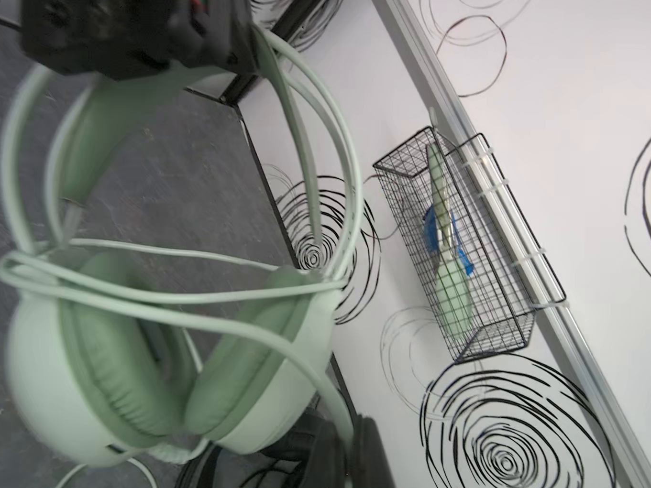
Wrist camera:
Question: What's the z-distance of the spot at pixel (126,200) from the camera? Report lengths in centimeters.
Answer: about 49.3 centimeters

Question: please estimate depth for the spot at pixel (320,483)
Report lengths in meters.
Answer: about 0.067 meters

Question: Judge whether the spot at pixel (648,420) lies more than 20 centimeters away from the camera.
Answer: yep

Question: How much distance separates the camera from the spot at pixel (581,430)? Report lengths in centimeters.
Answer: about 45.0 centimeters

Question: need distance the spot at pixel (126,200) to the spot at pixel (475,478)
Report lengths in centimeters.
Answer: about 71.9 centimeters

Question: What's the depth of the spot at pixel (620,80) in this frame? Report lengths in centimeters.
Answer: about 40.9 centimeters

